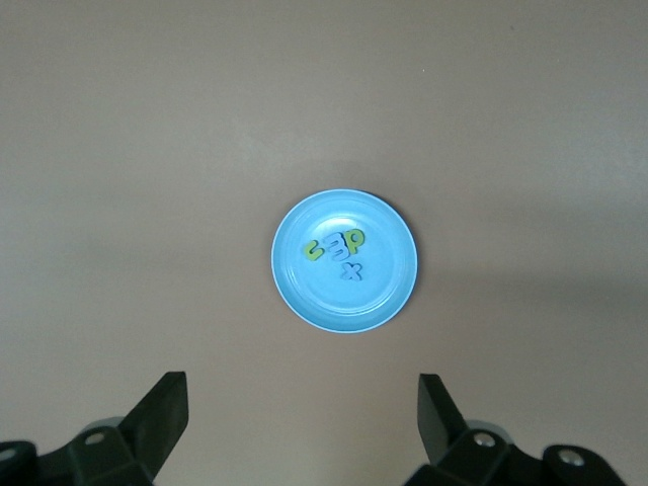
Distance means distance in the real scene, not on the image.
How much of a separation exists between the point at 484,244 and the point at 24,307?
76.4 centimetres

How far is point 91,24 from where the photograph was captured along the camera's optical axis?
57.2 cm

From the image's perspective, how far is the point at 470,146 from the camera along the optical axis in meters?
0.50

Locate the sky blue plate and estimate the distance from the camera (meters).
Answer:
(305,294), 0.566 meters

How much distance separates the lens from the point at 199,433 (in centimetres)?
65.5

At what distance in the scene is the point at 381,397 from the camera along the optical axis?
58.2cm

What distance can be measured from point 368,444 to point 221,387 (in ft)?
0.82

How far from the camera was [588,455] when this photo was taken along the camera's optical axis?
0.312ft

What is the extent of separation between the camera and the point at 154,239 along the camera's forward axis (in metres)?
0.61

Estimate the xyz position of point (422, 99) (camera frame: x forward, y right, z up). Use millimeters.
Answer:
(502, 123, 190)

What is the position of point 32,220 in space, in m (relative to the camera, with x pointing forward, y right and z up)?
(0.648, -0.491, 0.045)

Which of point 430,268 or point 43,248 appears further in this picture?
point 43,248

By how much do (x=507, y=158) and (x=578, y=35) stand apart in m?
0.16

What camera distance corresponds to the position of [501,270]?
51.8 cm

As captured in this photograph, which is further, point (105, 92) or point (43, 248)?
point (43, 248)

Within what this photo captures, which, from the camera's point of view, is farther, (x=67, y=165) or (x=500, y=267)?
(x=67, y=165)

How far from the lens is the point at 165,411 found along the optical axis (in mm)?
130

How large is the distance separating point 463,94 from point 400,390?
1.362 feet
